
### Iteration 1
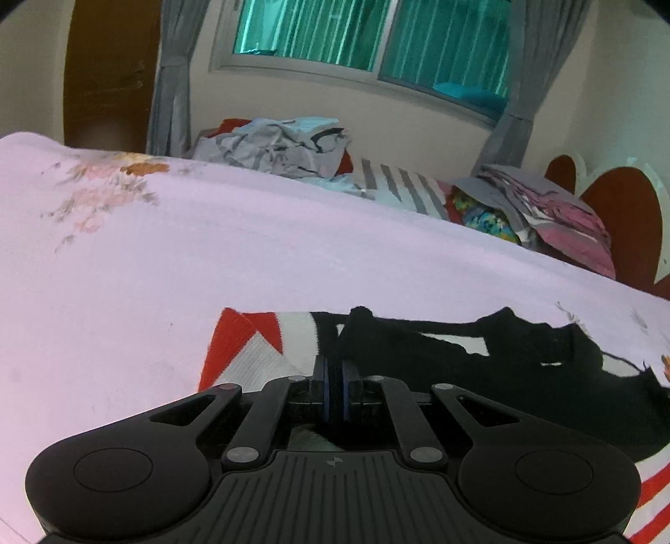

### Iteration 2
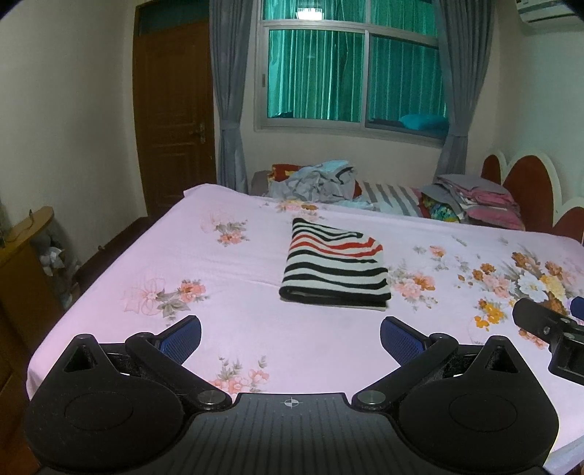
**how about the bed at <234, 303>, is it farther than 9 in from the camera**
yes

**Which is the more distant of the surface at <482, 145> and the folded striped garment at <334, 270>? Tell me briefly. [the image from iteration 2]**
Probably the surface at <482, 145>.

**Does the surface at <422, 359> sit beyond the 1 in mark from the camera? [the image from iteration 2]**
yes

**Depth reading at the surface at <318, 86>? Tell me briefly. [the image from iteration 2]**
The depth is 76.4 in.

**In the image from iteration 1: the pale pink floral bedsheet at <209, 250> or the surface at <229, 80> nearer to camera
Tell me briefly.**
The pale pink floral bedsheet at <209, 250>, I think.

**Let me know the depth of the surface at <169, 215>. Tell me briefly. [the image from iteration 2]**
It's about 31.0 in away.

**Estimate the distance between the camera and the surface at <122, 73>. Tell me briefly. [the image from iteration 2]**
69.4 in or so.

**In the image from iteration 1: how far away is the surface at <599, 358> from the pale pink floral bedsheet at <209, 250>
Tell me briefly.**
The distance is about 14.4 in.

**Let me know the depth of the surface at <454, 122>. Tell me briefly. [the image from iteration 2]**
Roughly 70.0 in.

